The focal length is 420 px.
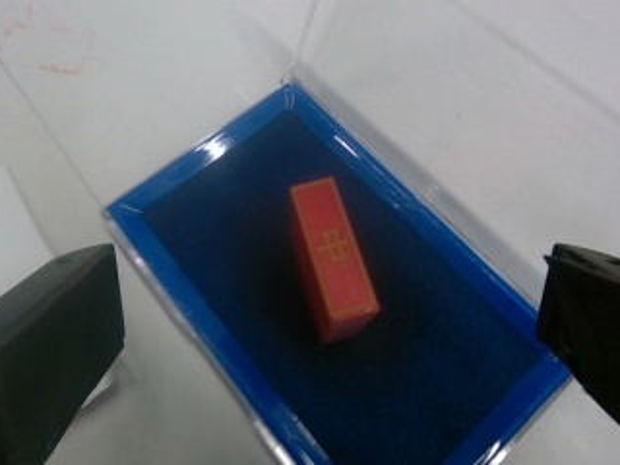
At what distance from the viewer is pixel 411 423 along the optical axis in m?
0.12

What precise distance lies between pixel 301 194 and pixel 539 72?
0.14 metres

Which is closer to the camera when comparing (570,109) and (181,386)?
(181,386)

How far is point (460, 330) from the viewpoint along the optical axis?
128mm

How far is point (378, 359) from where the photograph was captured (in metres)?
0.12

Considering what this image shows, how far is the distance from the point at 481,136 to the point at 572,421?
104 mm

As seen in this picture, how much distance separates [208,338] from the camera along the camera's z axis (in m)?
0.12

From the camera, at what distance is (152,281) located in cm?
13.2

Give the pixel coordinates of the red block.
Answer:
(332,258)

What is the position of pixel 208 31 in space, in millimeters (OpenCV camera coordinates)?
(-47, -92, 189)

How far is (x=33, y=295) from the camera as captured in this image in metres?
0.07

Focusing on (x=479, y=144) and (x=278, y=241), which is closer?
(x=278, y=241)

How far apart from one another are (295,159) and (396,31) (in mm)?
88

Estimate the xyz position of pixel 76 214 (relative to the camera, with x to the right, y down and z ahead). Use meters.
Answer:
(-0.089, -0.007, 0.155)

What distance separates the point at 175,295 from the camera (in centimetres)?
12.9

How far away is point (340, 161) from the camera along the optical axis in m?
0.15

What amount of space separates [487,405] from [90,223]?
0.15 metres

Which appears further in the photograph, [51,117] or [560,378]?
[51,117]
